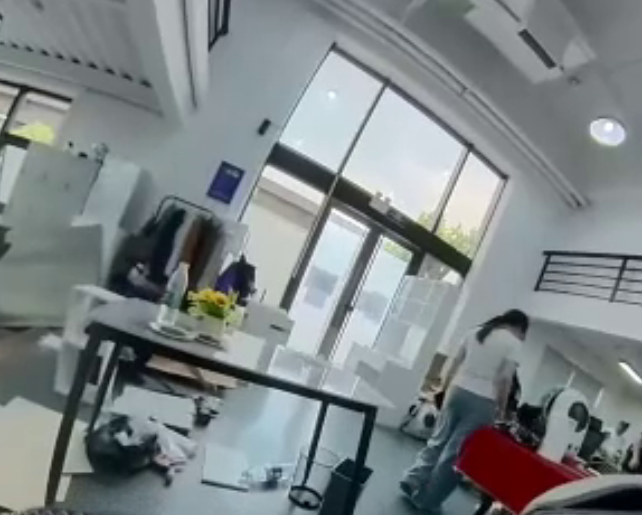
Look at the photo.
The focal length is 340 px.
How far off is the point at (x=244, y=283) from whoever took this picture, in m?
Its depth is about 4.050 m.

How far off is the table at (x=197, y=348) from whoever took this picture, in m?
Its depth is about 1.092 m.

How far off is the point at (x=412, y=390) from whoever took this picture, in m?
Its depth is about 3.786 m.

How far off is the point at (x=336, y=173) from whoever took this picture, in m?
Its depth is about 4.976 m.

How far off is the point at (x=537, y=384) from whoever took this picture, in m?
Its depth is about 5.578 m.

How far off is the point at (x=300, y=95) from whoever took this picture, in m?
Its depth is about 4.669 m.

